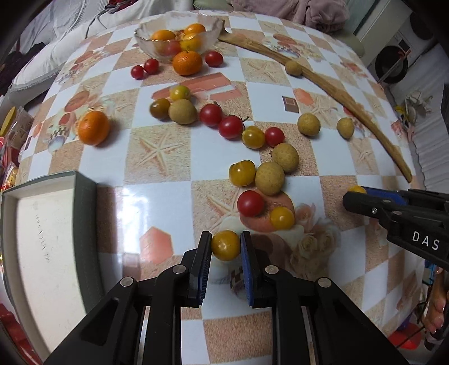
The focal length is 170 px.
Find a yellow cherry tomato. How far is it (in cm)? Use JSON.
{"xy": [226, 244], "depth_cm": 10.9}
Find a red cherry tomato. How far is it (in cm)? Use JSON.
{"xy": [250, 203], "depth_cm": 13.5}
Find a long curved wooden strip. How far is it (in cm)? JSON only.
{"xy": [350, 104], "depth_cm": 19.6}
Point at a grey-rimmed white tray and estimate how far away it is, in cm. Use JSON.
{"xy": [84, 210], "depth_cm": 11.2}
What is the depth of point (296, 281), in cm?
7.4
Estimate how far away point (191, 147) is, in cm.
15.9
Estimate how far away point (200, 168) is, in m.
0.156
